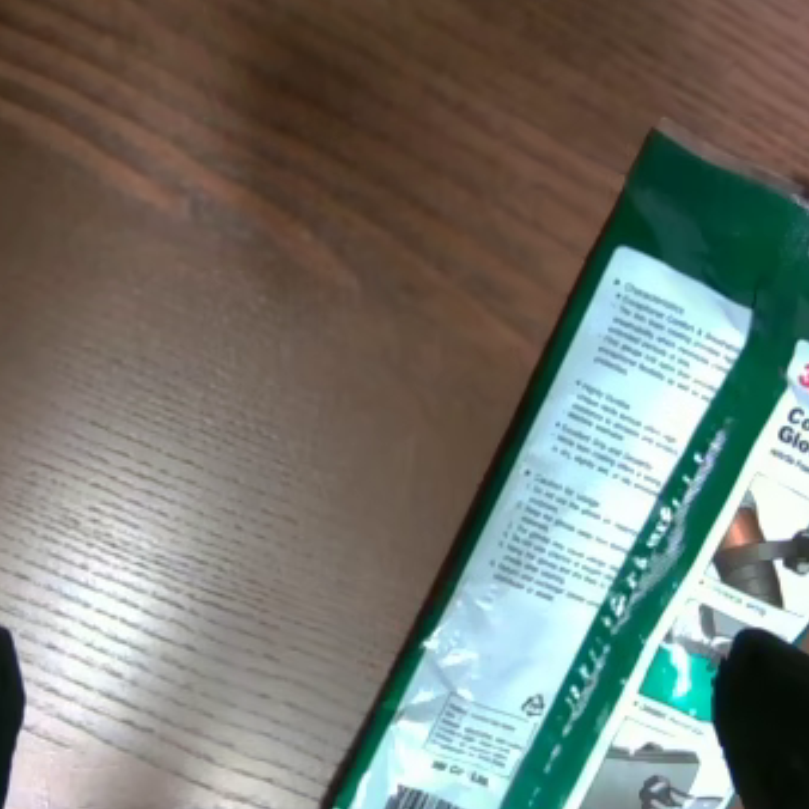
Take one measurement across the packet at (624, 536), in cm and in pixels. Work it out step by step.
Physical size: about 12.6 cm
Edge pixels: (490, 469), (805, 627)
Apparent size = sqrt((805 - 490)^2 + (627 - 469)^2) = 352 px
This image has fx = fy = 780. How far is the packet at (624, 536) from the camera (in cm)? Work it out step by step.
Depth = focal length * physical size / apparent size = 780 * 12.6 / 352 = 27.9 cm
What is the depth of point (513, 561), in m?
0.259
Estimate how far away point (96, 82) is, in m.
0.235
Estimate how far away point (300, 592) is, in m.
0.264
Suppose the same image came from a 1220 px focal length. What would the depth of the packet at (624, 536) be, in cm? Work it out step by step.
Depth = focal length * physical size / apparent size = 1220 * 12.6 / 352 = 43.7 cm
